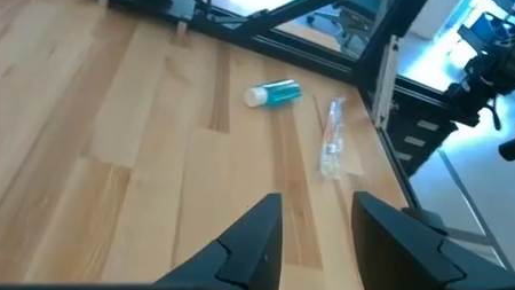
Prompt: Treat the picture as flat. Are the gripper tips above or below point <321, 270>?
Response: In the picture, the gripper tips are above point <321, 270>.

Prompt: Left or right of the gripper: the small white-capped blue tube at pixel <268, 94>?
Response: Left.

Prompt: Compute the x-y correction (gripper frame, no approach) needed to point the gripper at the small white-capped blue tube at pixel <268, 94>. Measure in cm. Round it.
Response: It's 4 cm to the left and 5 cm down.

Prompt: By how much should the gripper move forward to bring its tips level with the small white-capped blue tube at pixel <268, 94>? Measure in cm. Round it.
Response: It's 37 cm.

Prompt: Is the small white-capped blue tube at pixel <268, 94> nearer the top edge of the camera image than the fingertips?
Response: Yes.

